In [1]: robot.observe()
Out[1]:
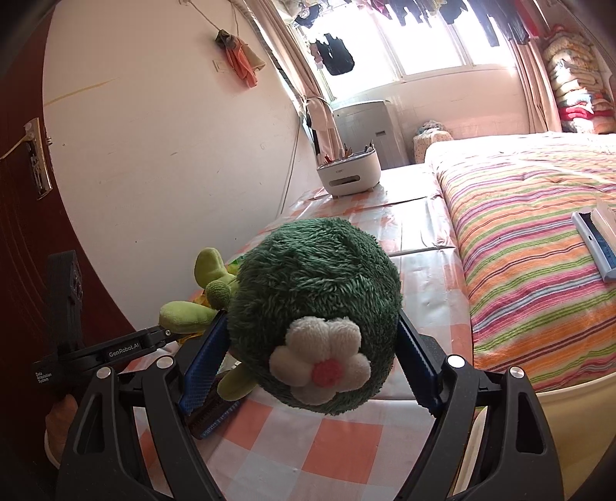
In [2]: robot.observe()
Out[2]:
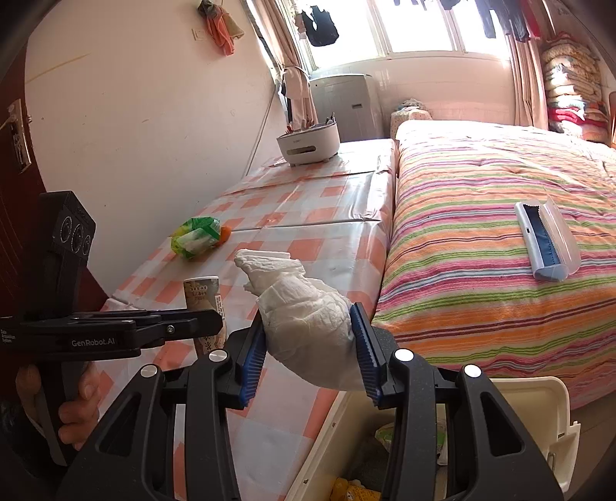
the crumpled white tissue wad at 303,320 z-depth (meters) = 0.093
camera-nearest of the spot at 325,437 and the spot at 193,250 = spot at 325,437
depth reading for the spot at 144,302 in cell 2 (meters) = 0.364
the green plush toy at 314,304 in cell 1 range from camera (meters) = 0.074
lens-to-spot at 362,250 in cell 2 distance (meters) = 0.326
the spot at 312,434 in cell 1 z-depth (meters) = 0.166
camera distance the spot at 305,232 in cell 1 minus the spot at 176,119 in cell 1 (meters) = -0.609
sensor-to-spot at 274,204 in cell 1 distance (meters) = 1.178
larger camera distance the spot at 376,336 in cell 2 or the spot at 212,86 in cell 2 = spot at 212,86 in cell 2
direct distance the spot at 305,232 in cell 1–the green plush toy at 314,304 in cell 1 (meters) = 0.033
